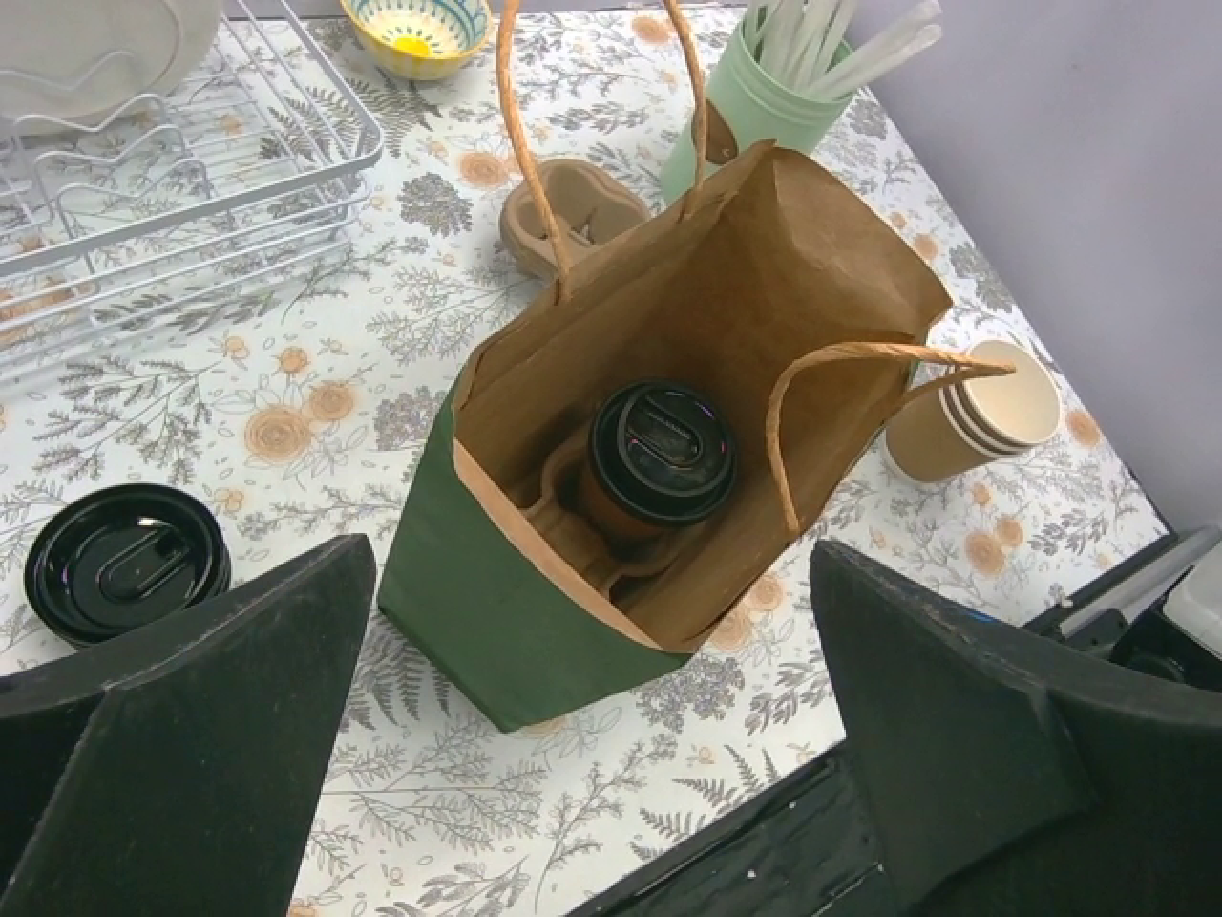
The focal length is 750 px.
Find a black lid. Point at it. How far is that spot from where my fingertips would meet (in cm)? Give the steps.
Where the fingertips would meet: pixel (589, 556), depth ~ 14.9 cm
Black lid: pixel (659, 440), depth ~ 41.5 cm
Ahead = object depth - fingertip depth = 41.5 - 14.9 = 26.6 cm
Right of the fingertips ~ 3.7 cm
Down from the fingertips ~ -3.2 cm
Total distance = sqrt(ahead**2 + right**2 + down**2) = sqrt(26.6**2 + 3.7**2 + (-3.2)**2) = 27.0 cm
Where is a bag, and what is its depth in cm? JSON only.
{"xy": [770, 277], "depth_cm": 37.1}
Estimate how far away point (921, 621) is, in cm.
9.9
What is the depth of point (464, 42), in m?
0.644
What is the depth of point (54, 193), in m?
0.496
